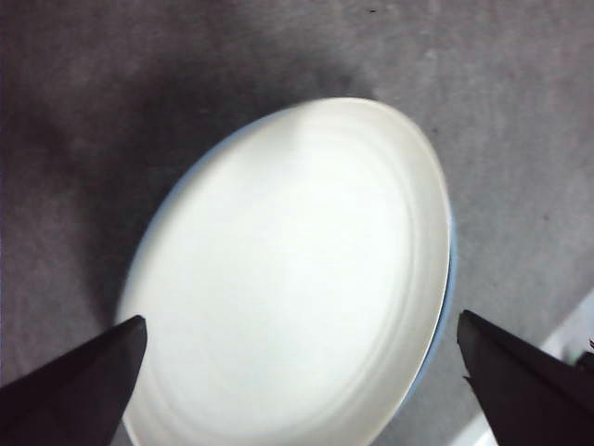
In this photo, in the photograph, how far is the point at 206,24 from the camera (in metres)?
0.189

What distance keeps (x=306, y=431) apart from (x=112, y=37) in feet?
0.756

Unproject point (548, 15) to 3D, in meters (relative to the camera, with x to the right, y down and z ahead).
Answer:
(0.185, -0.157, 0.319)

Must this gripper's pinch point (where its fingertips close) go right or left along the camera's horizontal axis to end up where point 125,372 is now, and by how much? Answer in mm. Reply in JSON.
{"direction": "left", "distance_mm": 47}

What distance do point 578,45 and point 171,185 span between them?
350mm

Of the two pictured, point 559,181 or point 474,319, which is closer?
point 474,319

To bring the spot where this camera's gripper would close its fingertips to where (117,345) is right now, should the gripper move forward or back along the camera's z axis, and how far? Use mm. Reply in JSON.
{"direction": "back", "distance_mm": 18}

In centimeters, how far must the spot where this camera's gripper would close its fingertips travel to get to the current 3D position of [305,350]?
13.0

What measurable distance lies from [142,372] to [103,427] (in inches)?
3.58

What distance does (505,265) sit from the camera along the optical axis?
0.349 meters

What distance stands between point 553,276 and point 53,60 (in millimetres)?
416

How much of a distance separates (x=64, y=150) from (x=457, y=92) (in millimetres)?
235

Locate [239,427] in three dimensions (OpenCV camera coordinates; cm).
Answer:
(-3.5, 11.0, 22.9)

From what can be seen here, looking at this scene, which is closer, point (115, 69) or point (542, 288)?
point (115, 69)

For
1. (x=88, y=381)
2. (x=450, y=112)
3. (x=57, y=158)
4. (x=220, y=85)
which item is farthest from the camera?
(x=450, y=112)

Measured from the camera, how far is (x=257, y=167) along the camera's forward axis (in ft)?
0.657

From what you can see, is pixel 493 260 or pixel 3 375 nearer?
pixel 3 375

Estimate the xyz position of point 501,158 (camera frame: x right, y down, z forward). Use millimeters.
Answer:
(149, -49, 320)

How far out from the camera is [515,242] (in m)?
0.351

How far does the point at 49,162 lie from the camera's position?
0.551 ft

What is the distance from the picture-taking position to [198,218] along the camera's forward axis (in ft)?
0.625

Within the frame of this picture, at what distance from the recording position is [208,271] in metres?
0.201

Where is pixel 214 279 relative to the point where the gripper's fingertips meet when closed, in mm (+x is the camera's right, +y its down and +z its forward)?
(-44, -3, 81)

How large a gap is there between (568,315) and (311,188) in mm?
347

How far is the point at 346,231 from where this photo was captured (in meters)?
0.242

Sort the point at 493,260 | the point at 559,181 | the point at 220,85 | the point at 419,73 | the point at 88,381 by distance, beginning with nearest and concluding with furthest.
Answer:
the point at 88,381 < the point at 220,85 < the point at 419,73 < the point at 493,260 < the point at 559,181

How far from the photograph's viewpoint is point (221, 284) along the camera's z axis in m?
0.207
